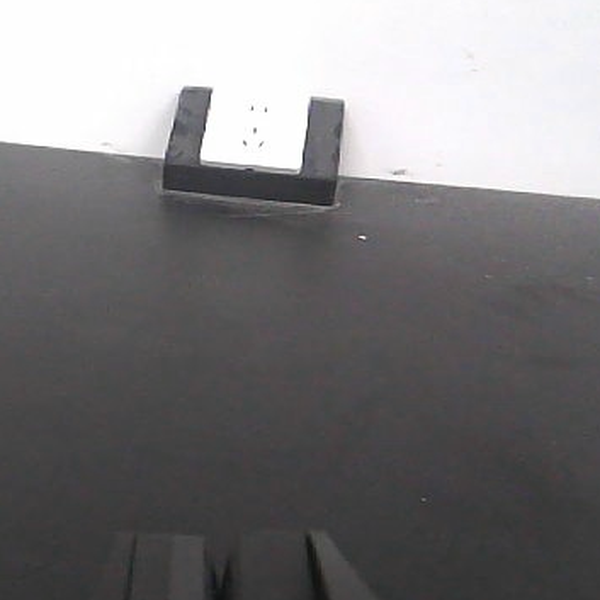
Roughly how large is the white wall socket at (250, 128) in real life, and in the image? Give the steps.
Real size ≈ 8.4 cm
Edge pixels: (206, 124), (304, 134)
Size in pixels = √((304 − 206)² + (134 − 124)²) = 99 px
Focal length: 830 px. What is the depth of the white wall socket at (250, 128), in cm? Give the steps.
Distance = focal length × real size / size in pixels = 830 × 8.4 / 99 = 70.4 cm
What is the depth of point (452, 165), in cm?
75.7
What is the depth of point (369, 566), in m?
0.33
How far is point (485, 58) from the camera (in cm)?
71.0
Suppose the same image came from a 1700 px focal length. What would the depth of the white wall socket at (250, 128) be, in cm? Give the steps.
Distance = focal length × real size / size in pixels = 1700 × 8.4 / 99 = 144.2 cm
